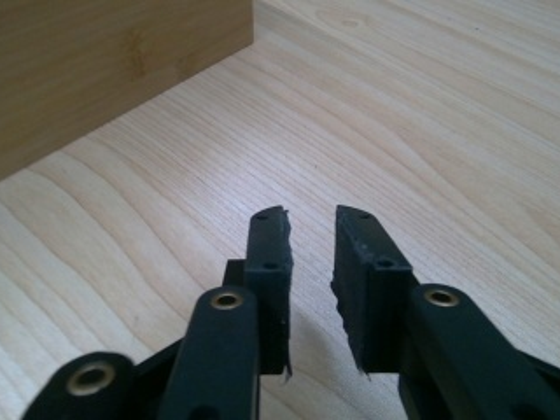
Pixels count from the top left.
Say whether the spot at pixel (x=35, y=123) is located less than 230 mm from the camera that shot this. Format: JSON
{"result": true}
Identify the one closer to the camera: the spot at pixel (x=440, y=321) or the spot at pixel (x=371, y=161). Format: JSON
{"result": "spot at pixel (x=440, y=321)"}
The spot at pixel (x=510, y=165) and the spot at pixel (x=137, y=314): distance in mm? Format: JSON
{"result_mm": 163}
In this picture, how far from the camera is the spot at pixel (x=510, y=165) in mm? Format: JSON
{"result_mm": 167}
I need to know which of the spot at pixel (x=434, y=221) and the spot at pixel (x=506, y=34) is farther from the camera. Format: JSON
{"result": "spot at pixel (x=506, y=34)"}
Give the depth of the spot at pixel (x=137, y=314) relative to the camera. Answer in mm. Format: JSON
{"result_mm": 125}
